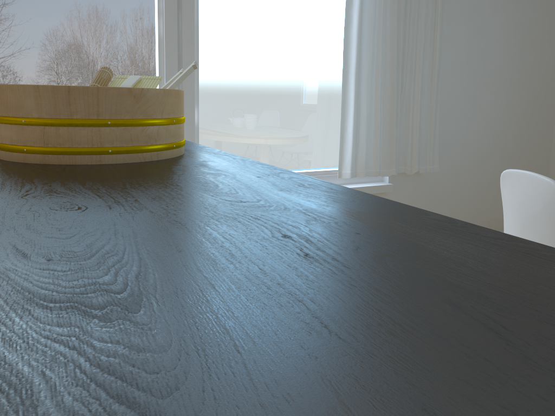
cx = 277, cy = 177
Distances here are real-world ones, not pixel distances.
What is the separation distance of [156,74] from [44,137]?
1.64 meters

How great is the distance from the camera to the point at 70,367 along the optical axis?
22 cm

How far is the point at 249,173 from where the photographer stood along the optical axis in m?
0.80

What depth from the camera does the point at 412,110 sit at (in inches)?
118

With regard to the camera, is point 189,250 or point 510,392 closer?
point 510,392

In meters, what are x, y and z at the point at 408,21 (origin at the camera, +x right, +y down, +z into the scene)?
(0.79, -0.94, 2.88)

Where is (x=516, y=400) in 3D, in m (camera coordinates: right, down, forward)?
(0.10, 0.10, 0.21)

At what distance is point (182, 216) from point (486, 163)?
346 cm

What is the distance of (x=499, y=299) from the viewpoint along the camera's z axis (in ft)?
1.02

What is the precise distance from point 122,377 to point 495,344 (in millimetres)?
189

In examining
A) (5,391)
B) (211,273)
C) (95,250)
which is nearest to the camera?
(5,391)

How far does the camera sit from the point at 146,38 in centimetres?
235

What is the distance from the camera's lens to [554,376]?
0.22 meters

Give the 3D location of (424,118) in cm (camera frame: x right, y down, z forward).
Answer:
(94, -38, 308)

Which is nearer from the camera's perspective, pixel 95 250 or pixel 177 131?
pixel 95 250

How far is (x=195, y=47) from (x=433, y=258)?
2264 mm

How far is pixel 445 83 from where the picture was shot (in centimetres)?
322

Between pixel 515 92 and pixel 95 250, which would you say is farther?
pixel 515 92

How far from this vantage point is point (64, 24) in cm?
218

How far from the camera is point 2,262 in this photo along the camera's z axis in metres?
0.36

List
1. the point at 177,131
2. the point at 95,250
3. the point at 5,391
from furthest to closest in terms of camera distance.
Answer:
1. the point at 177,131
2. the point at 95,250
3. the point at 5,391

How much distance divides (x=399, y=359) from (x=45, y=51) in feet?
7.58

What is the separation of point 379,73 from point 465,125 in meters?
0.96
